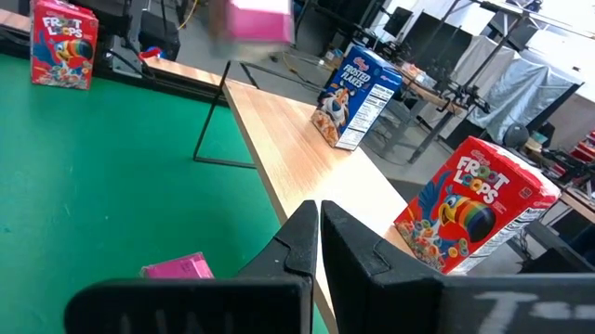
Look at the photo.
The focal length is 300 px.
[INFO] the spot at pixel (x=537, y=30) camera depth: 153.9 inches
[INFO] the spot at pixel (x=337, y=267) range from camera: 3.1 inches
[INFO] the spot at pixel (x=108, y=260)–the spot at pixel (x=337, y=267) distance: 12.1 inches
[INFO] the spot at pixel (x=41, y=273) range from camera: 10.5 inches
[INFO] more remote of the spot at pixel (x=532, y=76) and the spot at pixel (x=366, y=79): The spot at pixel (x=532, y=76)
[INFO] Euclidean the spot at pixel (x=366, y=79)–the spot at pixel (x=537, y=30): 196.5 inches
